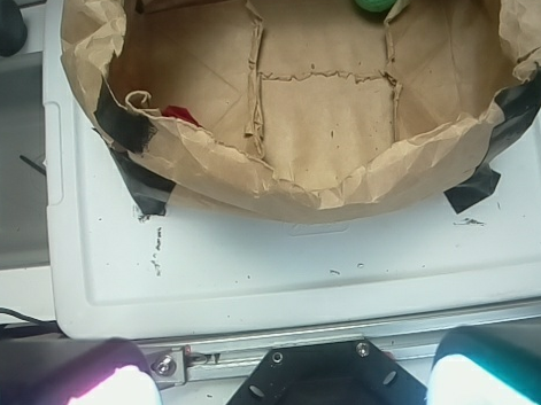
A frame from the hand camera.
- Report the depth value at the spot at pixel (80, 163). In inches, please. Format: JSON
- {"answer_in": 11.8}
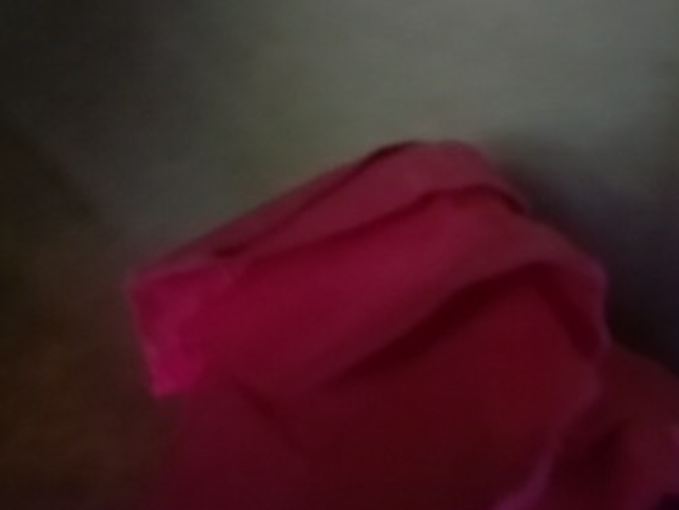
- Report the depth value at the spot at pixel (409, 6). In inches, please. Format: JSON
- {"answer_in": 2.9}
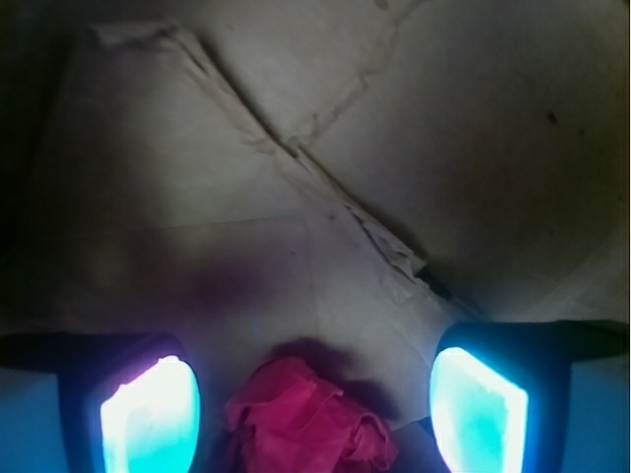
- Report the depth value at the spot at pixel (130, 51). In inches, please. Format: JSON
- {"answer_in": 3.4}
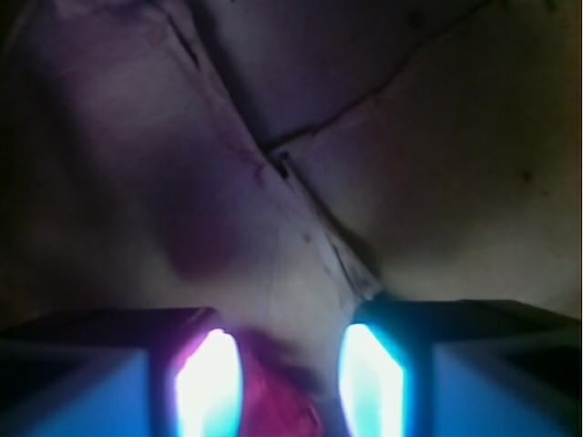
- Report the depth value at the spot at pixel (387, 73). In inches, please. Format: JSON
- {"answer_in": 2.7}
